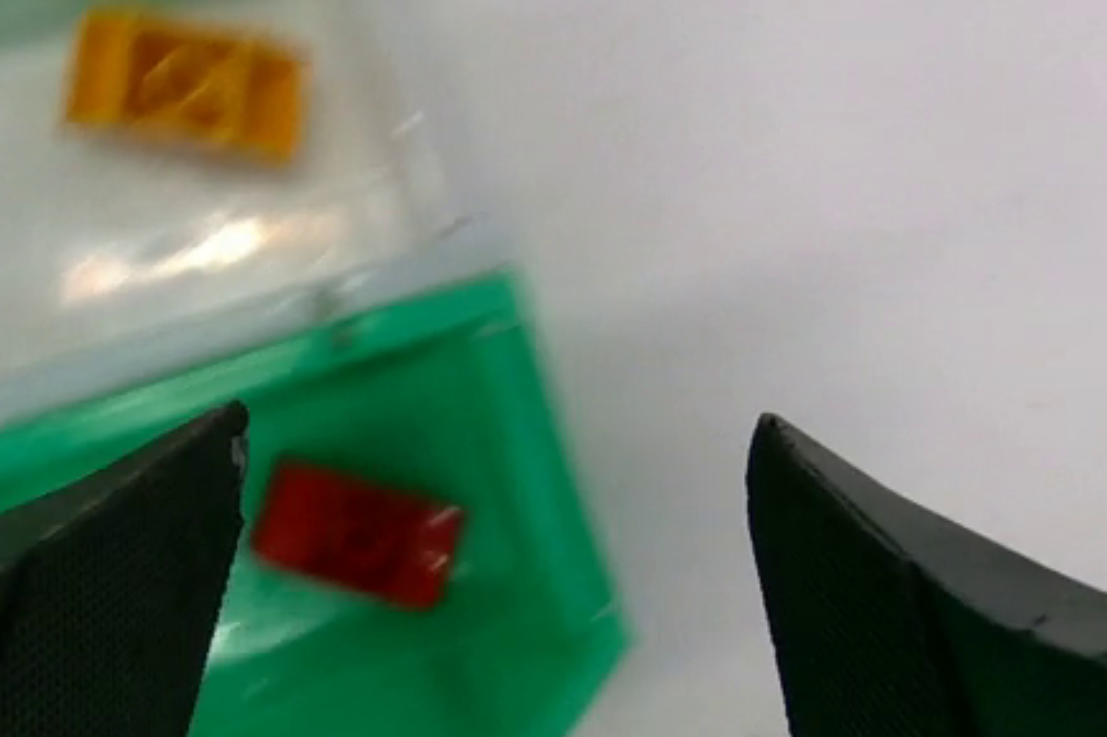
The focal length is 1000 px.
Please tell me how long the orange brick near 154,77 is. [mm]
61 millimetres.
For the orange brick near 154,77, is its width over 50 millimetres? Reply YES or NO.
NO.
